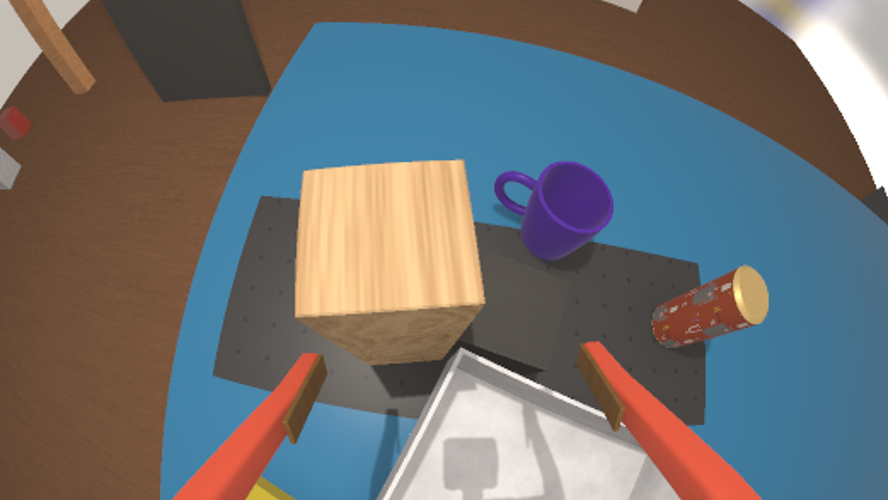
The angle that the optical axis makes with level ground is 67°.
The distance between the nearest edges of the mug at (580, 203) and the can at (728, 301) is 11.4 centimeters.
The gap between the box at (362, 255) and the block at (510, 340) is 0.5 centimeters.
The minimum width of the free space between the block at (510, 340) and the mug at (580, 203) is 3.8 centimeters.
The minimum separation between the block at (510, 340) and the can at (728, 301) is 13.2 centimeters.
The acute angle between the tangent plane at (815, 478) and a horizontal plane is 0°.
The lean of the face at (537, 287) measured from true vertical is 90°.
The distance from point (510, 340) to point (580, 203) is 17.1 centimeters.
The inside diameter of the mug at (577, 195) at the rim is 6.7 centimeters.
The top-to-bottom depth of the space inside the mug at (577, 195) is 8.1 centimeters.
